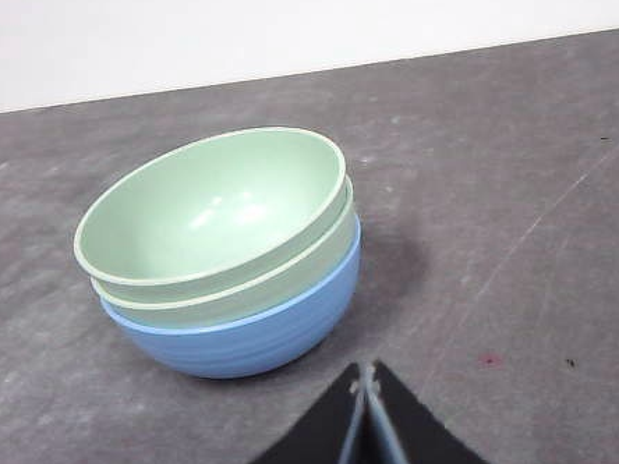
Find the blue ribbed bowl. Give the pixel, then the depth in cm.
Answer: (246, 329), 28.2 cm
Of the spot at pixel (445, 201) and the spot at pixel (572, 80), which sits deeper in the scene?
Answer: The spot at pixel (572, 80)
